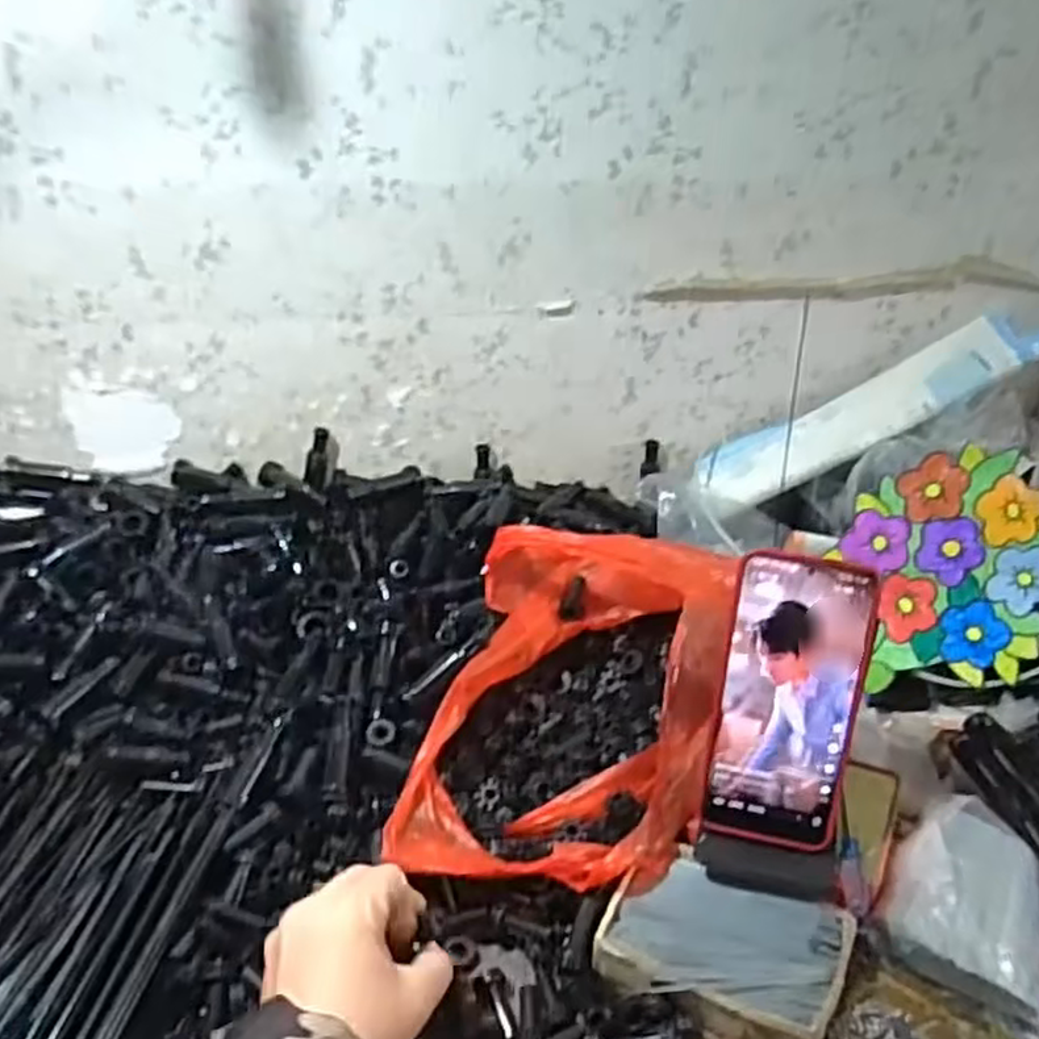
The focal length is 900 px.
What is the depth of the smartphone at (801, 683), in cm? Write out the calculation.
Opposite edges: (813, 557), (766, 844)
Real size across the view ≈ 16.2 cm
Size in pixels = √((813 - 766)² + (844 - 557)²) = 291 px
Distance = focal length · real size / size in pixels = 900 · 16.2 / 291 = 50.1 cm
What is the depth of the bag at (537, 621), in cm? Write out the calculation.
Opposite edges: (607, 533), (527, 878)
Real size across the view ≈ 22.4 cm
Size in pixels = √((607 - 527)² + (878 - 533)²) = 354 px
Distance = focal length · real size / size in pixels = 900 · 22.4 / 354 = 56.9 cm
